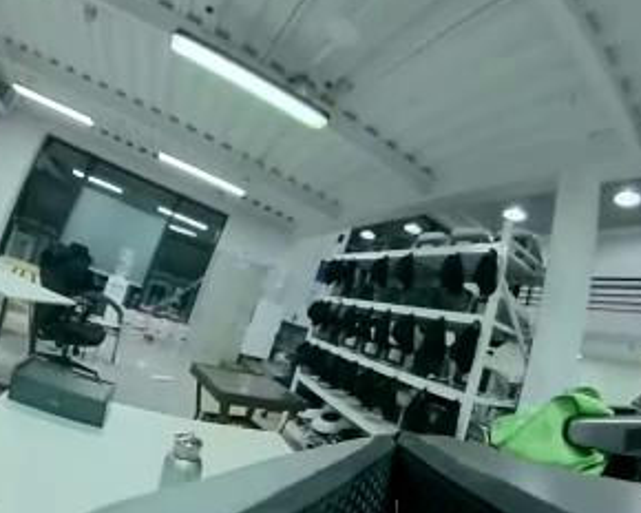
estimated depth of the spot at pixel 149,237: 18.0 feet
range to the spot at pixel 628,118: 4.3 feet
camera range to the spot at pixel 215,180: 15.1 feet
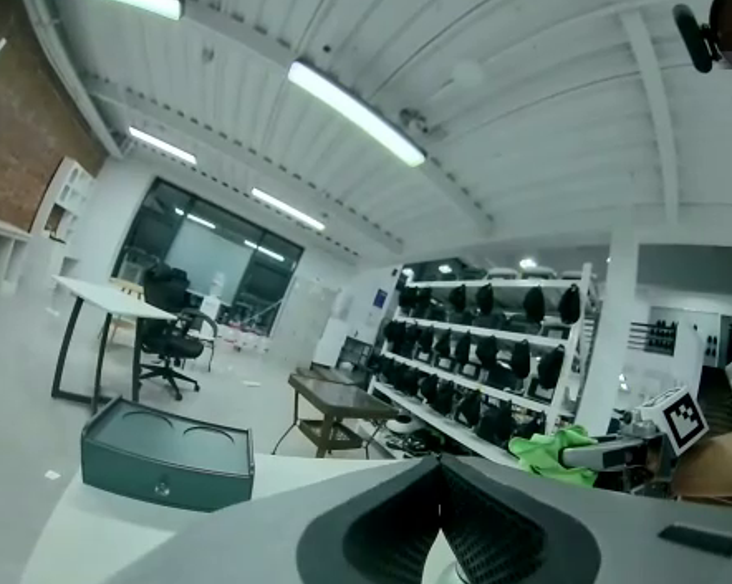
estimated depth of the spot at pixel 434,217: 10.9 feet
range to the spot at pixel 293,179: 12.2 feet
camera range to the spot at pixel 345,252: 18.5 feet
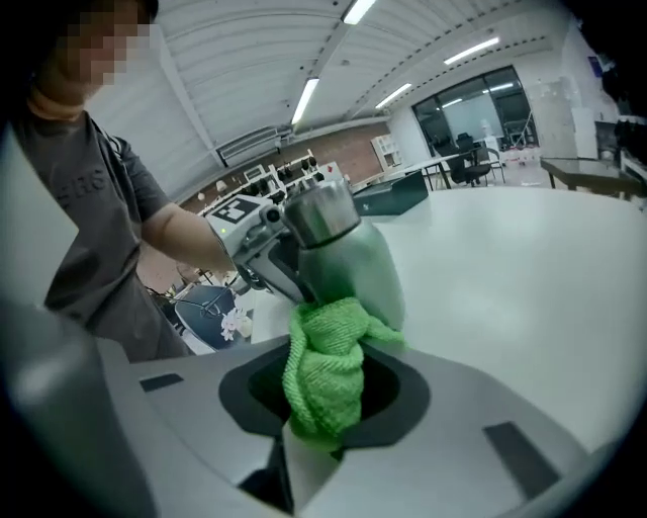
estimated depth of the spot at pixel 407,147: 14.0 feet
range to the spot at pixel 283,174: 10.2 feet
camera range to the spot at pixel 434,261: 0.6 feet
